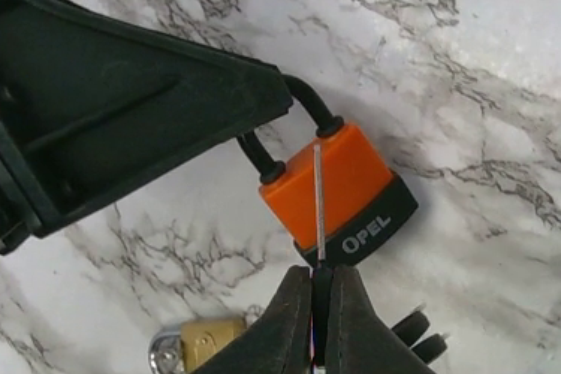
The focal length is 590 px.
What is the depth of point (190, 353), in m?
0.271
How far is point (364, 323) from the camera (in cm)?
10.2
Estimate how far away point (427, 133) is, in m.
0.227
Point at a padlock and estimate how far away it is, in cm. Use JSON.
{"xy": [370, 201], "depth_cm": 21.1}
